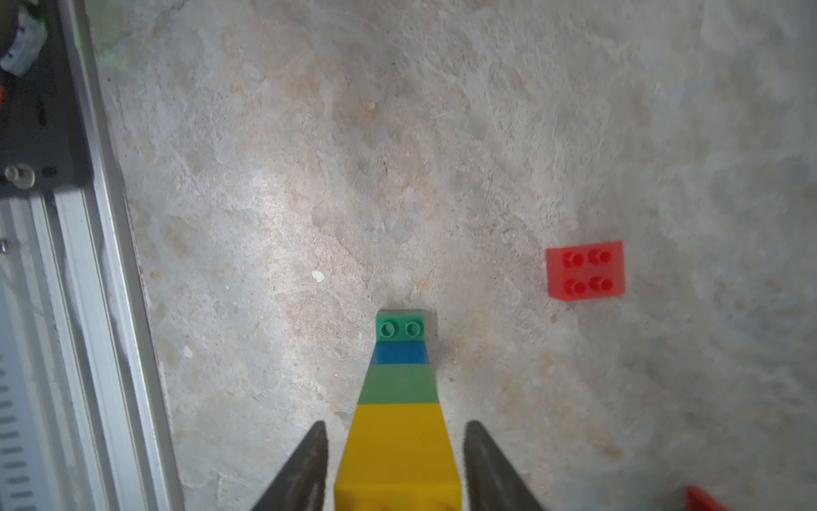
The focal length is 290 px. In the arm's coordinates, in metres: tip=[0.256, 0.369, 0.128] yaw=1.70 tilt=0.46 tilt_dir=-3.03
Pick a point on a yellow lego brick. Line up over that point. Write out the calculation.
Yellow lego brick: at (398, 467)
Where the gripper would land: (399, 430)
Offset right in the picture: about -0.001 m
Offset up in the picture: about 0.000 m
Picture right, in the arm's axes = (cos(yaw), sin(yaw)) = (cos(1.70), sin(1.70)) = (-0.129, 0.992)
Picture up, in the arm's axes = (-sin(yaw), cos(yaw)) = (-0.992, -0.129)
Move = offset right * picture right + offset up * picture up = -0.001 * (-0.129, 0.992) + 0.000 * (-0.992, -0.129) = (0.000, -0.001) m
Target = tip + move = (0.256, 0.369) + (0.000, -0.001) = (0.256, 0.368) m
Length of the move = sqrt(0.000^2 + (-0.001)^2) = 0.001 m
Already lined up (within 0.02 m)? 0.001 < 0.02, so yes
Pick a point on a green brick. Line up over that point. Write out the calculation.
Green brick: at (404, 323)
Where the gripper would land: (399, 430)
Offset right in the picture: about 0.003 m
Offset up in the picture: about 0.015 m
Picture right, in the arm's axes = (cos(yaw), sin(yaw)) = (cos(1.70), sin(1.70)) = (-0.129, 0.992)
Picture up, in the arm's axes = (-sin(yaw), cos(yaw)) = (-0.992, -0.129)
Move = offset right * picture right + offset up * picture up = 0.003 * (-0.129, 0.992) + 0.015 * (-0.992, -0.129) = (-0.015, 0.001) m
Target = tip + move = (0.256, 0.369) + (-0.015, 0.001) = (0.241, 0.370) m
Length of the move = sqrt((-0.015)^2 + 0.001^2) = 0.015 m
Already lined up (within 0.02 m)? 0.015 < 0.02, so yes
